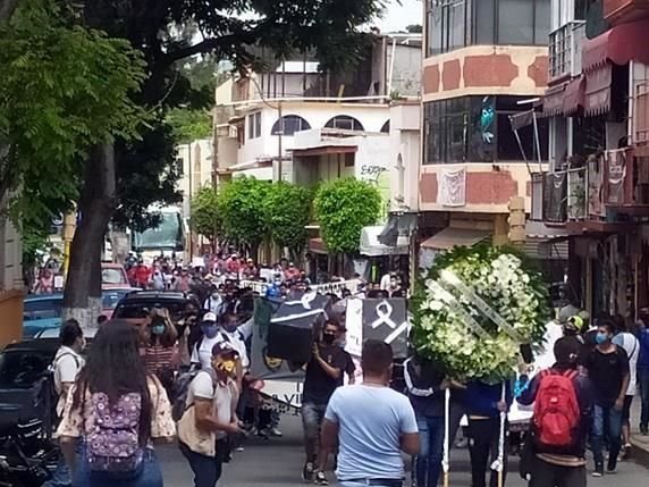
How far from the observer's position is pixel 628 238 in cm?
3672

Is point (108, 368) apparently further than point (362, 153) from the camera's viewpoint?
No

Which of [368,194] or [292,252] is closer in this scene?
[368,194]

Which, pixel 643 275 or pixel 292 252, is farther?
pixel 292 252

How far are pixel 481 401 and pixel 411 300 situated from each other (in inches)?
54.8

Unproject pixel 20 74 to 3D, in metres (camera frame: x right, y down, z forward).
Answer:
(-3.38, -1.89, 19.86)

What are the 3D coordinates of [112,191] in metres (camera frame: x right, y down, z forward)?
(-3.95, -0.97, 33.20)

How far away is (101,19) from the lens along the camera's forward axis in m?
29.6

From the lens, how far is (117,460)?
9.01 metres

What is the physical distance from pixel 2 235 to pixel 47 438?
17184mm

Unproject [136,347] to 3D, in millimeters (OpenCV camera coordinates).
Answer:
(-995, 554, 9430)

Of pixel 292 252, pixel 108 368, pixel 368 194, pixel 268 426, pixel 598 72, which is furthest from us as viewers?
pixel 292 252

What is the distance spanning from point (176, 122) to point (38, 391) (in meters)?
23.0

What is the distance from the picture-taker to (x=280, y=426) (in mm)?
26689

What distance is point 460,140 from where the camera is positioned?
47.7 m

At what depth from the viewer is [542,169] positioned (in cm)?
4530

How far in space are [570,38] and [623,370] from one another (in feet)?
61.5

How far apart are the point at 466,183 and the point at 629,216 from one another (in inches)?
542

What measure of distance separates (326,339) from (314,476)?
154 centimetres

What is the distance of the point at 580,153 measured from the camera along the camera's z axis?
4036cm

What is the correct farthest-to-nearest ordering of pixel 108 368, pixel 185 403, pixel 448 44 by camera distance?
pixel 448 44
pixel 185 403
pixel 108 368

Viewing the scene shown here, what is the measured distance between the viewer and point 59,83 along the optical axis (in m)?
20.3

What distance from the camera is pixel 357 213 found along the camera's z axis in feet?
216
